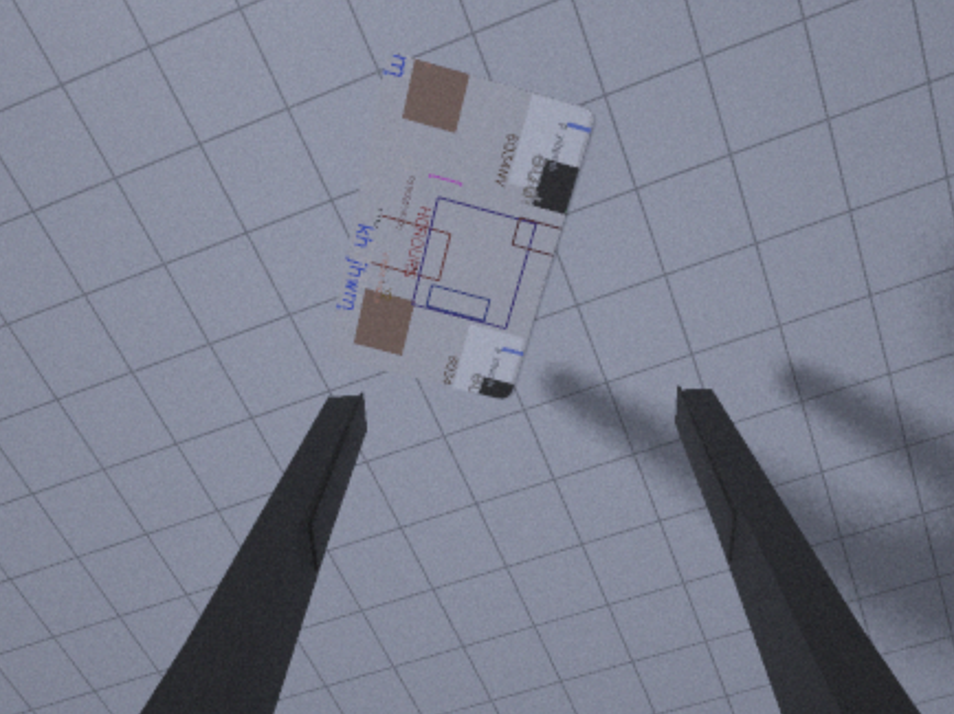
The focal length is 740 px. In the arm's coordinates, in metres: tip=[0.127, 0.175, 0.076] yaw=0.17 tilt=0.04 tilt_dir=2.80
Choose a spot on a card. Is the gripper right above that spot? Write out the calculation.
Card: pixel (456, 225)
Where the gripper would land: (526, 295)
Error right in the picture ≈ -0.018 m
Error up in the picture ≈ 0.019 m
Picture right, in the arm's axes = (cos(yaw), sin(yaw)) = (cos(0.17), sin(0.17)) = (0.986, 0.169)
Picture up, in the arm's axes = (-sin(yaw), cos(yaw)) = (-0.169, 0.986)
Move = error right × picture right + error up × picture up = -0.018 × (0.986, 0.169) + 0.019 × (-0.169, 0.986) = (-0.021, 0.016) m
Goal = tip + move = (0.127, 0.175) + (-0.021, 0.016) = (0.106, 0.191) m
Distance to move = √((-0.021)² + 0.016²) = 0.026 m
Lined up (within 0.02 m)? 0.026 ≥ 0.02, so no
